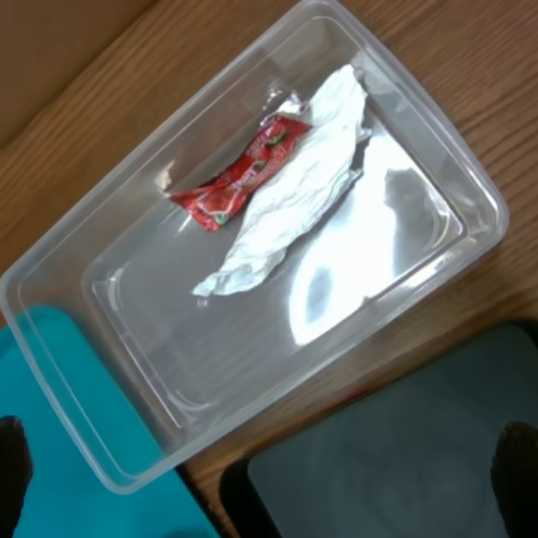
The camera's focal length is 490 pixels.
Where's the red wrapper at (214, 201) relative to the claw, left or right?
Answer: My answer: left.
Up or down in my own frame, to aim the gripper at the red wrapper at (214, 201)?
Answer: Shift down.
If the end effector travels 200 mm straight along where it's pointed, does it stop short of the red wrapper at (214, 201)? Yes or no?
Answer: Yes
